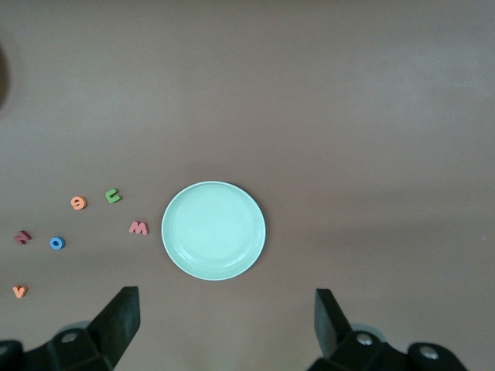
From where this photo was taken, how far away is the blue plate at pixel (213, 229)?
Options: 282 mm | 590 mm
590 mm
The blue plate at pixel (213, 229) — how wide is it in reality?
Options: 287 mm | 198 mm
198 mm
